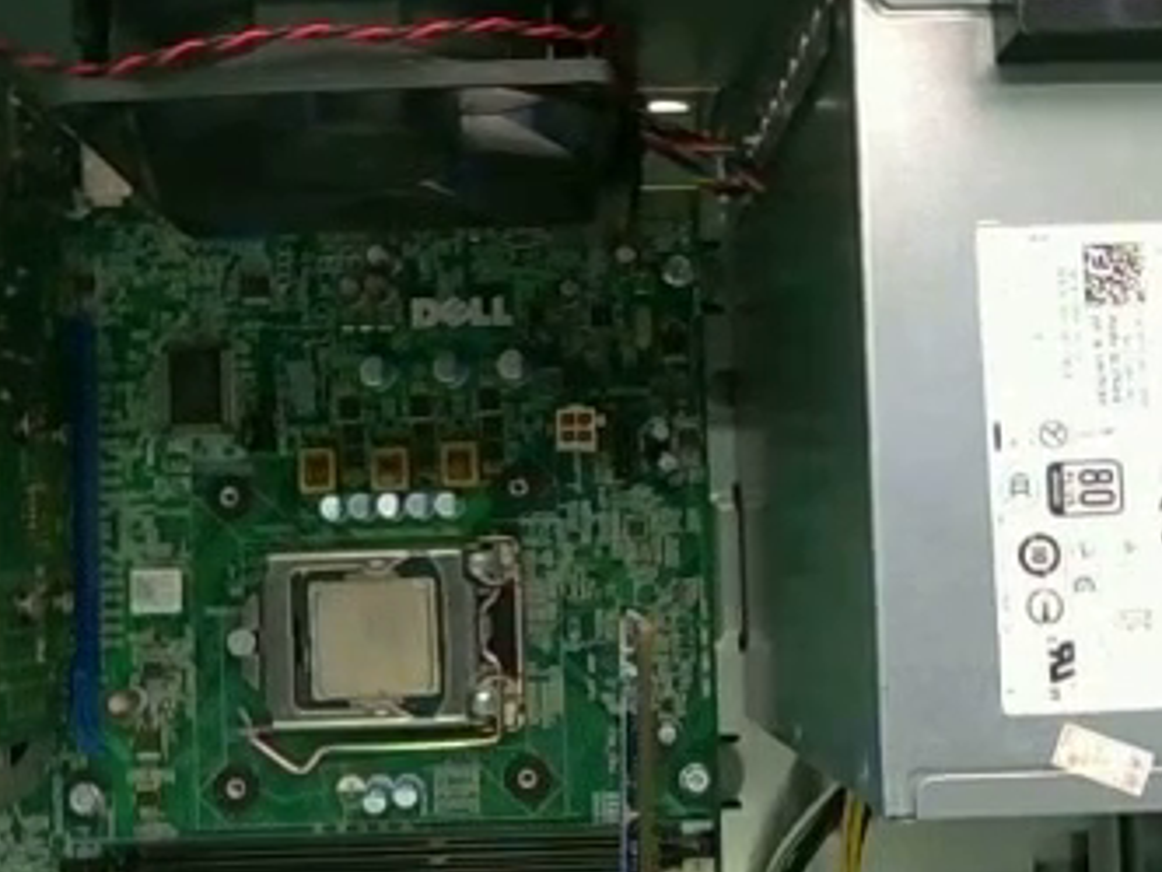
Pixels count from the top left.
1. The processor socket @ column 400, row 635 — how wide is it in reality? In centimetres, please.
About 4.4 centimetres.
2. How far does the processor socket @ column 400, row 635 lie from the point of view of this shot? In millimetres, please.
354 millimetres from the camera.
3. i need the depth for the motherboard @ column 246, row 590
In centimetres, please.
The depth is 35.8 centimetres.
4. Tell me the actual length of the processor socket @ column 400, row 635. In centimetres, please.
close to 6.6 centimetres
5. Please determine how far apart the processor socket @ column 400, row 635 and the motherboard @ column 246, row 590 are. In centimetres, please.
Best guess: 4.2 centimetres.
